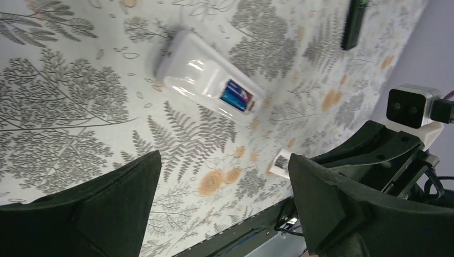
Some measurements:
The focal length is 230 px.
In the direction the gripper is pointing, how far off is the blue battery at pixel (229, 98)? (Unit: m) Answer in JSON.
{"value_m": 0.089}

